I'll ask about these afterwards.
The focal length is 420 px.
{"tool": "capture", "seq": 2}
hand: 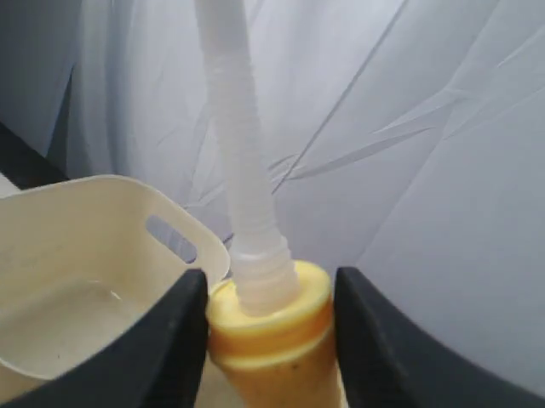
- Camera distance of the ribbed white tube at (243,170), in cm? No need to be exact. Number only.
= 10
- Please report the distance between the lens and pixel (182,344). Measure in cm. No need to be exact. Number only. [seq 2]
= 9
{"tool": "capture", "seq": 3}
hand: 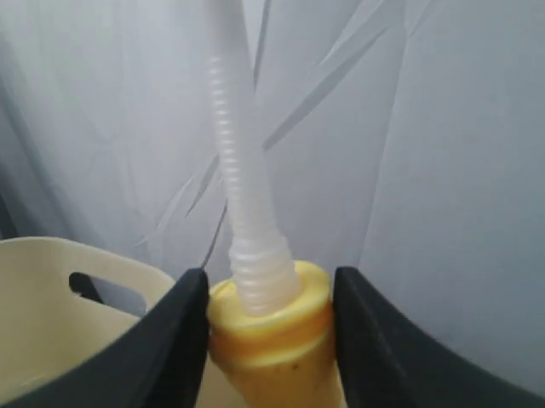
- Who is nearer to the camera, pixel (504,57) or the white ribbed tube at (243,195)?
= white ribbed tube at (243,195)
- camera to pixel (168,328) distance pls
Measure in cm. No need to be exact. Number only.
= 8
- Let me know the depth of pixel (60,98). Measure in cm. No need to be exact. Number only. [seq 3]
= 54
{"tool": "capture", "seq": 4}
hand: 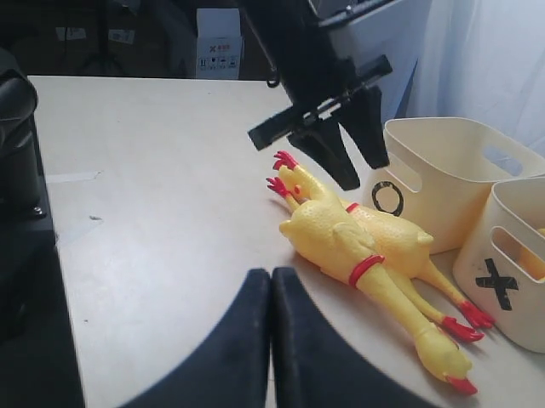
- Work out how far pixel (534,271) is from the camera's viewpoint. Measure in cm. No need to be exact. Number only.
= 50
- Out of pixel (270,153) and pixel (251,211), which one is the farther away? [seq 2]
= pixel (270,153)
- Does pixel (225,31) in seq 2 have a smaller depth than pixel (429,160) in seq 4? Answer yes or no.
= yes
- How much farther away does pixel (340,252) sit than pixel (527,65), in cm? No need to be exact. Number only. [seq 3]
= 12
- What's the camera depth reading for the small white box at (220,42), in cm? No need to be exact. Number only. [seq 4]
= 180
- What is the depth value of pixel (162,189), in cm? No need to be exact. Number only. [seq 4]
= 63
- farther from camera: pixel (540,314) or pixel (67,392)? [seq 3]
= pixel (540,314)
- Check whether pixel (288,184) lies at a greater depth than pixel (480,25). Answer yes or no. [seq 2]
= yes
